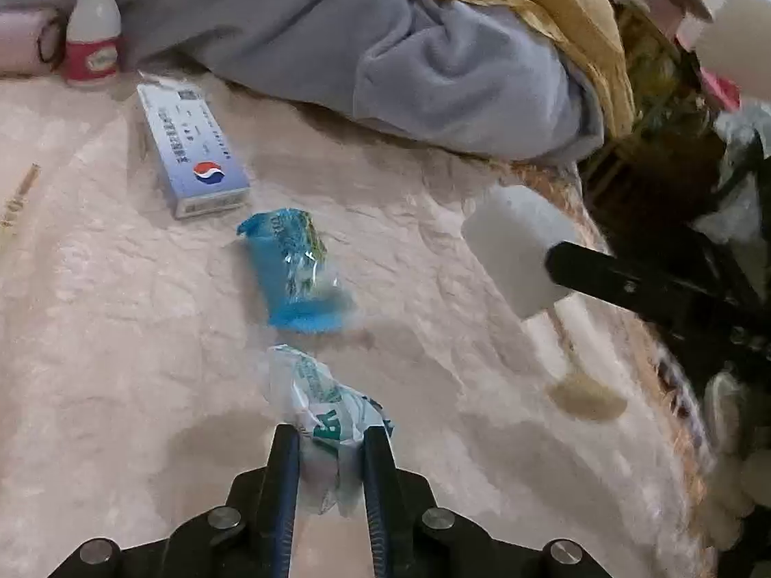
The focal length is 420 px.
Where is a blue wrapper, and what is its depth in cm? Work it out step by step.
Position in the image: (298, 282)
Endpoints: (260, 284), (327, 260)
Span in the image = sqrt((327 - 260)**2 + (284 - 260)**2) = 71 px
Real span ~ 3.4 cm
Distance = focal length * real span / span in the image = 420 * 3.4 / 71 = 20.1 cm
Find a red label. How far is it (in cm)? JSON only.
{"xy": [93, 60], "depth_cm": 24.9}
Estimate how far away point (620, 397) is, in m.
0.238
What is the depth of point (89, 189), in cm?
20.0
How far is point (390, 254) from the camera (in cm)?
25.2
